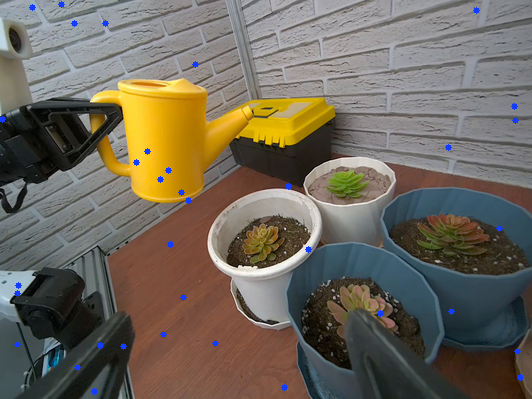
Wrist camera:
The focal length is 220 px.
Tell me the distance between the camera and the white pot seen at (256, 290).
0.304 meters.
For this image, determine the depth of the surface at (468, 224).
0.288 meters.
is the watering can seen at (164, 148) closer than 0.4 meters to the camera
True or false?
True.
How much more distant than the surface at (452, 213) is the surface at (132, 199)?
0.368 meters.
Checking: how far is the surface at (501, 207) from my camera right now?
0.297 meters.
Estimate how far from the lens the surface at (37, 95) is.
0.487 meters.
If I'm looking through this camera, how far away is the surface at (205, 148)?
0.268 meters.
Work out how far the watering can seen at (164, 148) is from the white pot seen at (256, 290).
0.205 meters.
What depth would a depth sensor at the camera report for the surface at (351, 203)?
0.380 meters.
